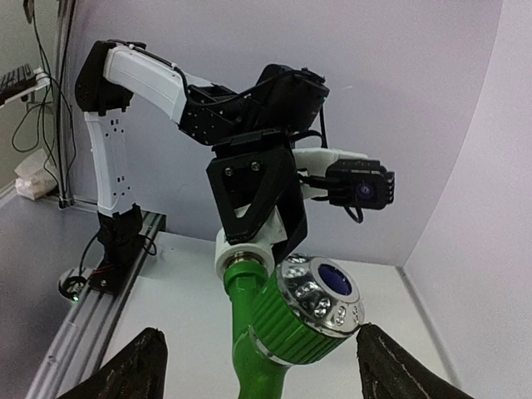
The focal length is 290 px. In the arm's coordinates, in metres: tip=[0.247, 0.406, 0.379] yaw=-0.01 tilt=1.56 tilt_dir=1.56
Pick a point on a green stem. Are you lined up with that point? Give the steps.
Green stem: pixel (261, 377)
Where the gripper would land if lowered straight down: (266, 343)
Gap right in the image: about 0.004 m
Gap up in the image: about -0.002 m
Image right, in the arm's axes = (cos(yaw), sin(yaw)) = (cos(-0.01), sin(-0.01)) = (1.000, -0.010)
Image up, in the arm's axes = (-sin(yaw), cos(yaw)) = (0.010, 1.000)
Move = gap right * image right + gap up * image up = 0.004 * (1.000, -0.010) + (-0.002) * (0.010, 1.000) = (0.004, -0.002) m
New position = tip + move = (0.247, 0.406) + (0.004, -0.002) = (0.251, 0.404) m
Distance to move = sqrt(0.004^2 + (-0.002)^2) = 0.004 m
Lined up (within 0.02 m)? 0.004 < 0.02, so yes
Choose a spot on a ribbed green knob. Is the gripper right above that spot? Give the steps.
Ribbed green knob: pixel (307, 307)
Where the gripper would land if lowered straight down: (266, 343)
Gap right in the image: about 0.008 m
Gap up in the image: about 0.001 m
Image right, in the arm's axes = (cos(yaw), sin(yaw)) = (cos(-0.01), sin(-0.01)) = (1.000, -0.010)
Image up, in the arm's axes = (-sin(yaw), cos(yaw)) = (0.010, 1.000)
Move = gap right * image right + gap up * image up = 0.008 * (1.000, -0.010) + 0.001 * (0.010, 1.000) = (0.008, 0.001) m
New position = tip + move = (0.247, 0.406) + (0.008, 0.001) = (0.255, 0.407) m
Distance to move = sqrt(0.008^2 + 0.001^2) = 0.008 m
Lined up (within 0.02 m)? 0.008 < 0.02, so yes
